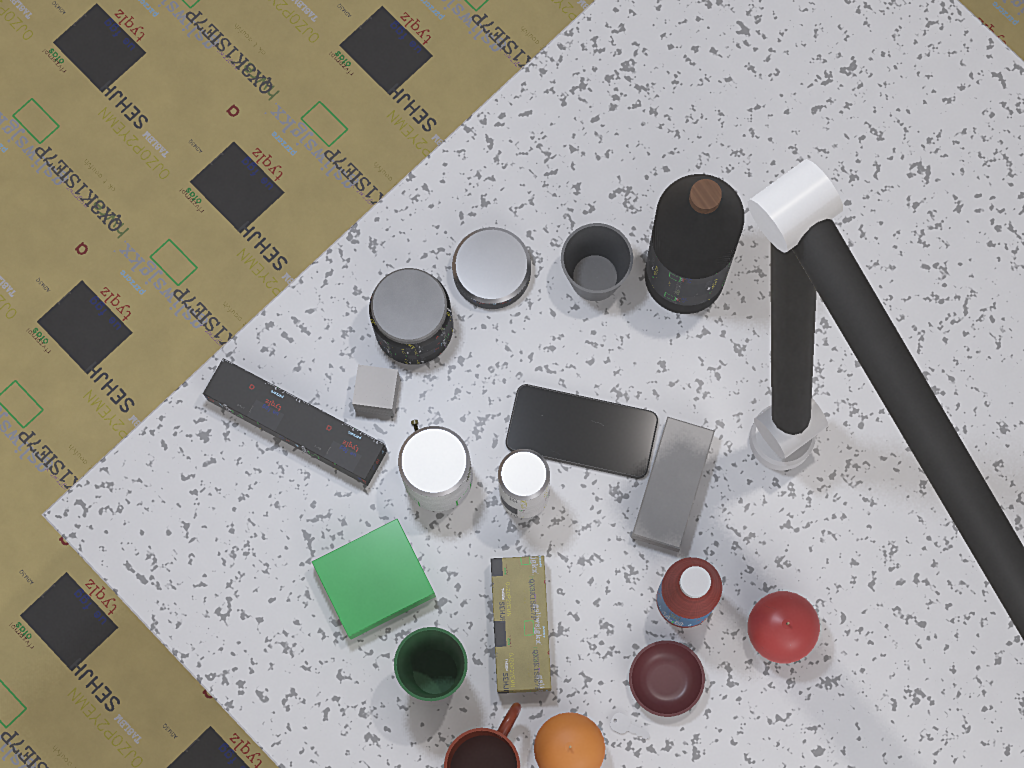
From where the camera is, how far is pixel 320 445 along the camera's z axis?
239.5 cm

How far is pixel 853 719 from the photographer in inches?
93.43

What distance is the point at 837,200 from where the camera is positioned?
1.80 metres

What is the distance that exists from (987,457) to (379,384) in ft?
2.15

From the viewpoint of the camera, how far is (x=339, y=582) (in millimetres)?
2372

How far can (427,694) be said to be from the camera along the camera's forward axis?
92.36 inches

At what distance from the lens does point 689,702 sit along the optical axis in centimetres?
236.4

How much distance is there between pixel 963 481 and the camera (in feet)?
6.06

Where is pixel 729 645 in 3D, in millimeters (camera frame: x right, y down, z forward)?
(229, 275, 2390)

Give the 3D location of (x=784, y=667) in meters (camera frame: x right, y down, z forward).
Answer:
(0.286, 0.298, 2.385)

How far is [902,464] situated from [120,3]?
1.45m

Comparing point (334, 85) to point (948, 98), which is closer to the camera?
point (948, 98)

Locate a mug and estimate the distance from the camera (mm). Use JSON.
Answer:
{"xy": [485, 746], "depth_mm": 2367}

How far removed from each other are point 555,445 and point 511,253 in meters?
0.21

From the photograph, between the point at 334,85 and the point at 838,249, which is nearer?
the point at 838,249

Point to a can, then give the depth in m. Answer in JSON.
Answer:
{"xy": [491, 268], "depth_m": 2.438}

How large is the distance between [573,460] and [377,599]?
25.7 cm

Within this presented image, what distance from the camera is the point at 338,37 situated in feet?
10.72

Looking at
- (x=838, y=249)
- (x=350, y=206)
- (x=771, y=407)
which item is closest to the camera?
(x=838, y=249)
